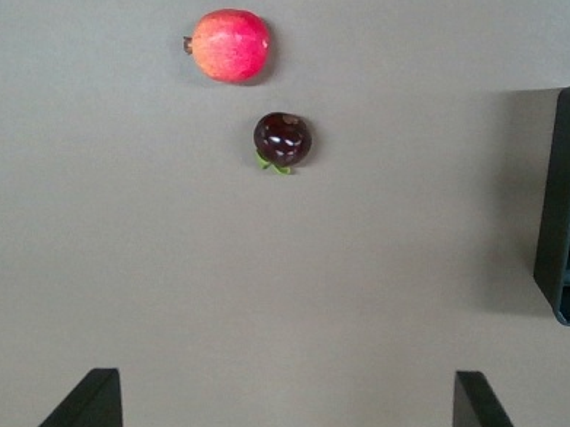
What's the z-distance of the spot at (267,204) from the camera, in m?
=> 0.652m
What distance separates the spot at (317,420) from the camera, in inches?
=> 27.5in
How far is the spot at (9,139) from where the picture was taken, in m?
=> 0.676m
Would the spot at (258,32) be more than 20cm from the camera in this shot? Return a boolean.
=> True
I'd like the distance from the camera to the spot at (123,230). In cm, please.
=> 68.1cm
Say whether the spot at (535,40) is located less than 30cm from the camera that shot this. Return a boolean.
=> False
